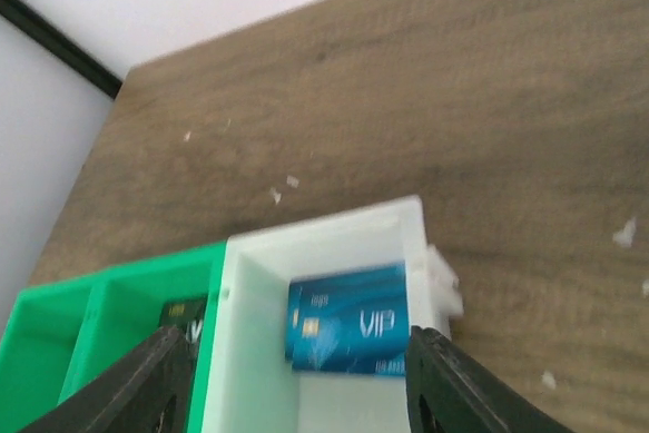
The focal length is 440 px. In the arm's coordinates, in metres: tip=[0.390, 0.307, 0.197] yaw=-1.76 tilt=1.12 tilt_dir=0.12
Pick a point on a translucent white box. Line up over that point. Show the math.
Translucent white box: pixel (268, 414)
Going straight down, the gripper lands at: (484, 430)
Offset right in the picture ≈ -0.108 m
Offset up in the picture ≈ 0.011 m
Picture right, in the arm's axes = (cos(yaw), sin(yaw)) = (cos(-1.76), sin(-1.76)) = (-0.188, -0.982)
Picture up, in the arm's axes = (-sin(yaw), cos(yaw)) = (0.982, -0.188)
Move = offset right × picture right + offset up × picture up = -0.108 × (-0.188, -0.982) + 0.011 × (0.982, -0.188) = (0.031, 0.104) m
Goal = tip + move = (0.390, 0.307) + (0.031, 0.104) = (0.421, 0.411) m
Distance to move = √(0.031² + 0.104²) = 0.109 m
Lined up before the move (within 0.02 m)? 0.109 ≥ 0.02, so no
